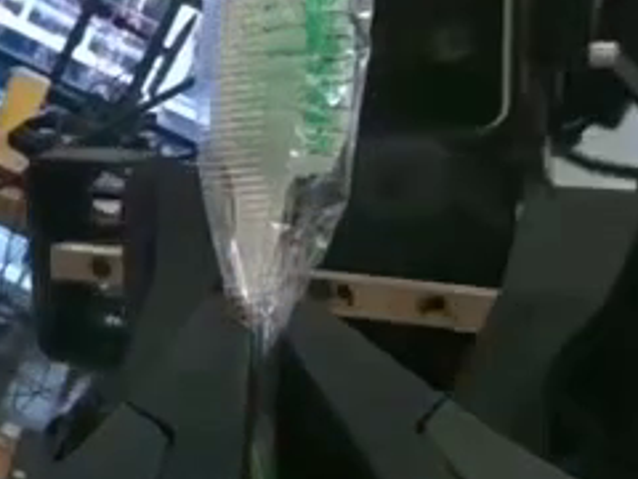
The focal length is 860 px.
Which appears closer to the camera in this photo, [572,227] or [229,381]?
[229,381]

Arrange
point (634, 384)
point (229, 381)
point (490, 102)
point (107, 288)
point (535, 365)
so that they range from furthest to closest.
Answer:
1. point (107, 288)
2. point (490, 102)
3. point (634, 384)
4. point (535, 365)
5. point (229, 381)

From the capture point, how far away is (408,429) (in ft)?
0.24

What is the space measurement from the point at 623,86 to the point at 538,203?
0.285ft

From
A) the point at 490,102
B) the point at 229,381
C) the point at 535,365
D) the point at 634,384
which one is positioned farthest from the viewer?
the point at 490,102

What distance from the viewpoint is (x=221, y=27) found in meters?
0.10

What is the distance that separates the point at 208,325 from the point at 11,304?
3.04 metres

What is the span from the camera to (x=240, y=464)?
6.6cm

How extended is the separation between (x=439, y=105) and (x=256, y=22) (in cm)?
10.5

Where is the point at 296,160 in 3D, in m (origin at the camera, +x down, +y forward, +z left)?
(-0.009, 0.094, 0.003)

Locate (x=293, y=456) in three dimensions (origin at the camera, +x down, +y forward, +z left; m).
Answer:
(0.021, 0.088, 0.003)

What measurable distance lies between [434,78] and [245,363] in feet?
0.40

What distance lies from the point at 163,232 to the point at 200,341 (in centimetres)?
9.2

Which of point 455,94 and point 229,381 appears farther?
point 455,94

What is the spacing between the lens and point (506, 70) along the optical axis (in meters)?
0.19

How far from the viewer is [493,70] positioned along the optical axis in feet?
0.63

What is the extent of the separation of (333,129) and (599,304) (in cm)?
7.6

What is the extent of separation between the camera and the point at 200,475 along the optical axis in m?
0.06

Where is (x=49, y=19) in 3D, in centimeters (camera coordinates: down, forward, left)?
(-106.0, 397.1, 130.4)

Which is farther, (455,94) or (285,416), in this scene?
(455,94)

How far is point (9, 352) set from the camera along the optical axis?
8.993ft

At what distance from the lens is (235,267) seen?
0.09m

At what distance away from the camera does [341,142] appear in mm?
94
